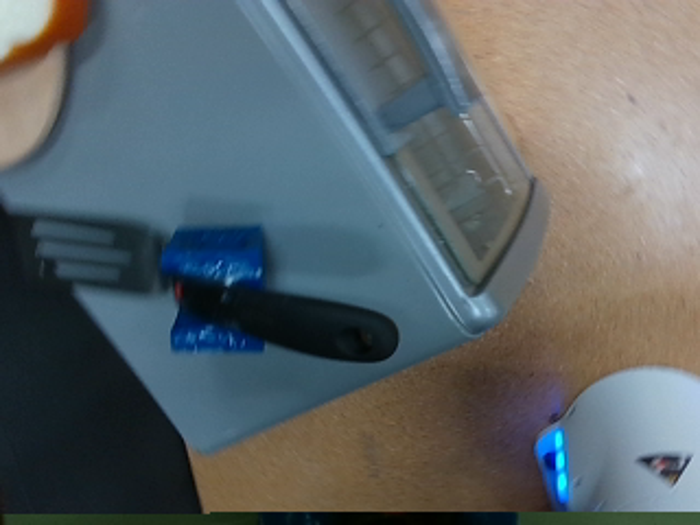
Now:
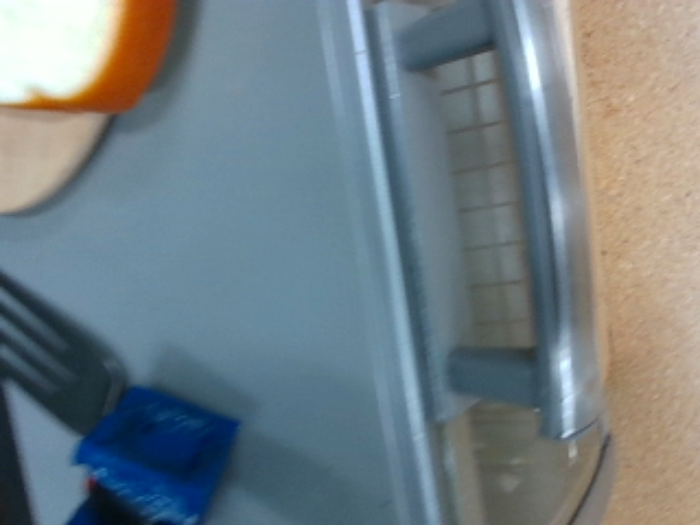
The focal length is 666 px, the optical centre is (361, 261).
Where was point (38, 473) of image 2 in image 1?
[131, 348]
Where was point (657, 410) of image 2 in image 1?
[567, 160]
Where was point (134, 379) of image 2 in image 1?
[173, 230]
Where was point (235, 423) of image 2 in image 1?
[257, 227]
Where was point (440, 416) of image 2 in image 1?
[389, 150]
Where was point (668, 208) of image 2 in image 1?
[513, 1]
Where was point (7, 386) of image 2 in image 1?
[81, 295]
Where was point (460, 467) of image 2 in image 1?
[417, 183]
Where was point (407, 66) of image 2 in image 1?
out of view
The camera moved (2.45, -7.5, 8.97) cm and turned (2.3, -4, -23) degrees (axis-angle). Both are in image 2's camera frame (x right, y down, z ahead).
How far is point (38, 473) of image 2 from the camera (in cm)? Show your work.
Match in image 1: (131, 348)
Lens distortion: small
Corrected for the turn = (131, 348) rotated by (-2.3, 4, 23) degrees = (160, 286)
Shift in y = 286 - 473 = -187 px
Pixels from centre = 286 - 261 = 25 px
Depth = (focal length · move down - pixels from centre · move ahead) / shift = (666 · (-7.5) - 25 · 8.97) / (-187) = (-4995 - 224.25) / (-187) = -5219.25 / (-187) = 27.9 cm
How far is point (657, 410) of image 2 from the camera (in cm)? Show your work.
Match in image 1: (567, 160)
Lens distortion: small
Corrected for the turn = (567, 160) rotated by (-2.3, 4, 23) degrees = (636, 284)
Shift in y = 284 - 410 = -126 px
Pixels from centre = 284 - 261 = 23 px
Depth = (focal length · move down - pixels from centre · move ahead) / shift = (666 · (-7.5) - 23 · 8.97) / (-126) = (-4995 - 206.31) / (-126) = -5201.31 / (-126) = 41.3 cm
